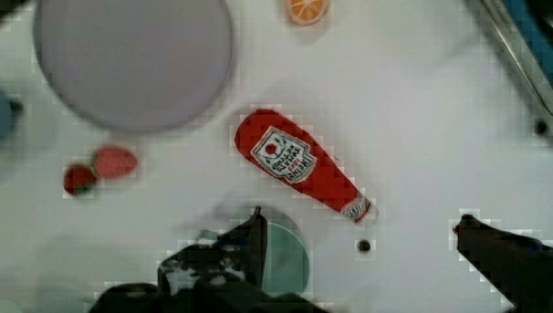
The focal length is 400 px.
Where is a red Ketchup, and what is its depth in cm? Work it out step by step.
Location: (277, 146)
Opposite edges: (292, 186), (319, 146)
Apparent size = √((319 - 292)² + (186 - 146)²) = 48 px
Actual size ≈ 5.9 cm
Depth = focal length × actual size / apparent size = 400 × 5.9 / 48 = 49.2 cm
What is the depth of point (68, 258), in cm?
51.2
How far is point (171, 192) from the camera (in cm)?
51.5
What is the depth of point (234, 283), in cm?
10.0
